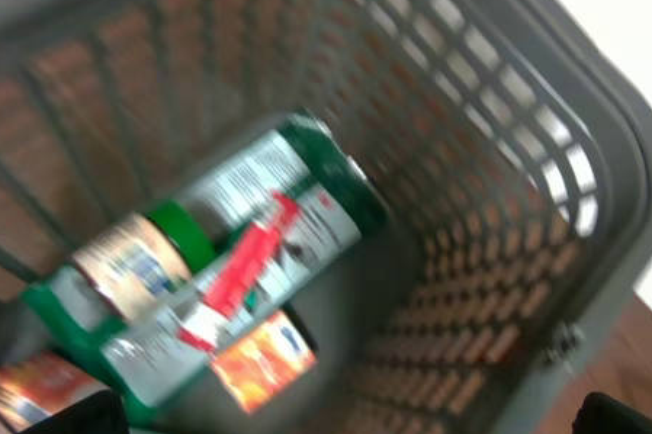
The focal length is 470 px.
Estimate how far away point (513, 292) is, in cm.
30.4
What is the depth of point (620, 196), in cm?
28.1
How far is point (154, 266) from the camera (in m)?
0.344
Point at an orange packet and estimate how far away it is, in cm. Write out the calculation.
Location: (270, 357)
Edge pixels: (228, 388), (301, 335)
Span in pixels = √((301 − 228)² + (388 − 335)²) = 90 px
Real span ≈ 7.3 cm
Depth = focal length × real span / span in pixels = 470 × 7.3 / 90 = 38.1 cm
